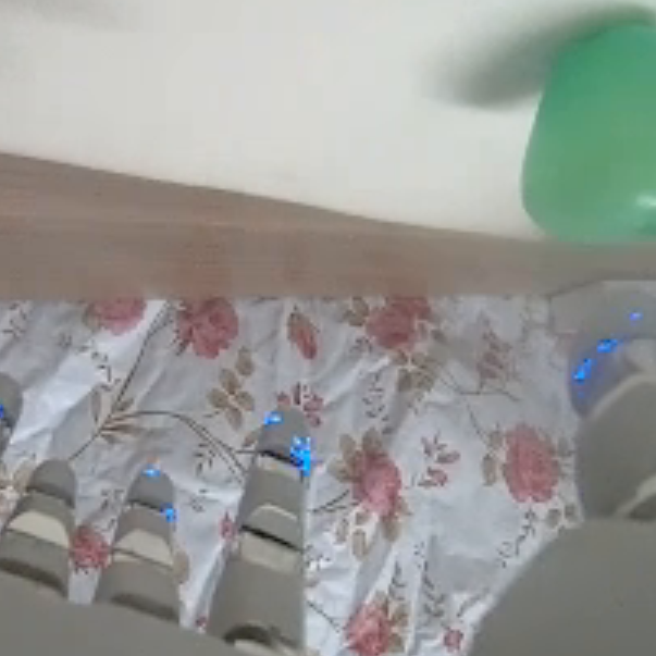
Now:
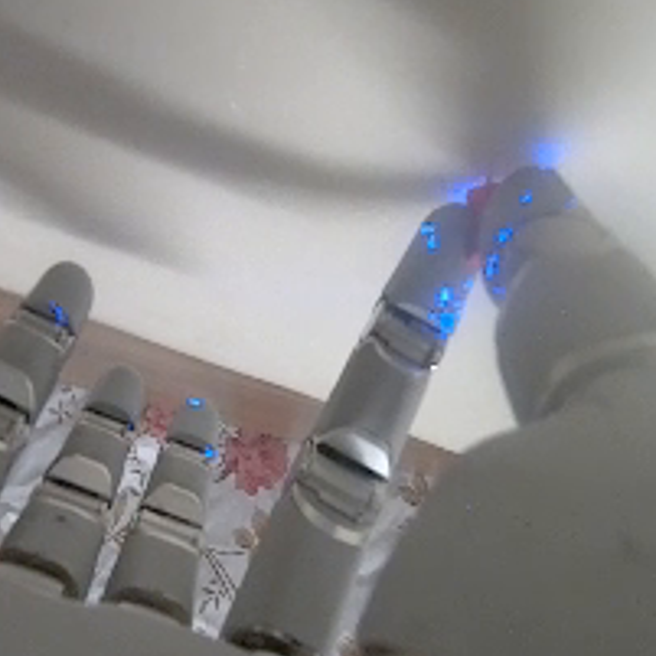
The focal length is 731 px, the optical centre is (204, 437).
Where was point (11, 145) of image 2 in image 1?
out of view
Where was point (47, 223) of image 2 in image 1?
out of view
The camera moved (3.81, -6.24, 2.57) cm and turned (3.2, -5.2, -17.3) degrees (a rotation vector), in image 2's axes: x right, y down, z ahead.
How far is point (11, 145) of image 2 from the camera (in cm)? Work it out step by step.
Same point in image 1: out of view, so can't triangulate
Depth ≈ 17.2 cm
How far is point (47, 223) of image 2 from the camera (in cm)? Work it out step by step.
Same point in image 1: out of view, so can't triangulate
Depth ≈ 21.3 cm
